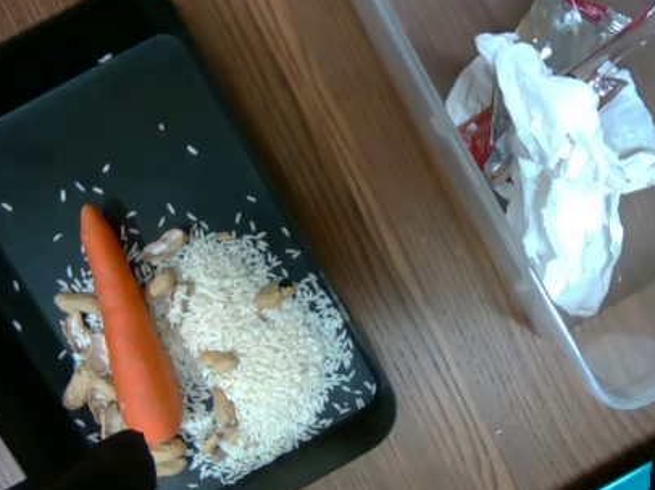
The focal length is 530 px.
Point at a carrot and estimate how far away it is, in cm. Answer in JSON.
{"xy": [141, 365], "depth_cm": 28.1}
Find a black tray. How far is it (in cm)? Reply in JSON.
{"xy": [41, 113], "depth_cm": 29.2}
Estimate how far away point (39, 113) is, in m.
0.29
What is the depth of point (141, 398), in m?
0.28
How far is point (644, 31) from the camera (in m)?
0.30
